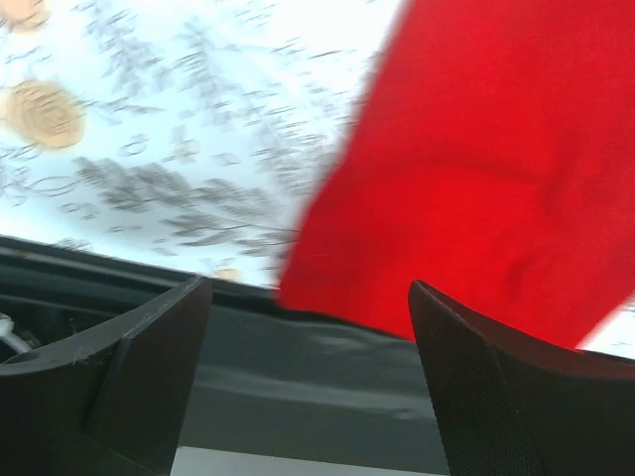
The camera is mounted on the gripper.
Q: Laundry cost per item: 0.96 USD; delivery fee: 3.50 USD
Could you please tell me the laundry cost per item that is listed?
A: The listed laundry cost per item is 0.96 USD.
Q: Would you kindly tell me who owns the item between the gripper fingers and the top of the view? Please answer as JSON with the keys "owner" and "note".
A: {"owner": null, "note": "The photo can't show who owns it, so I can't tell."}
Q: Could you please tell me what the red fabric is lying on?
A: The red fabric is lying on a white surface with a grey and tan printed pattern.
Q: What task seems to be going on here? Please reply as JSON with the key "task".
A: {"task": "handling or moving a piece of fabric with a gripper"}
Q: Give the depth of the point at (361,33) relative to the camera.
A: Approx. 5.8 inches.
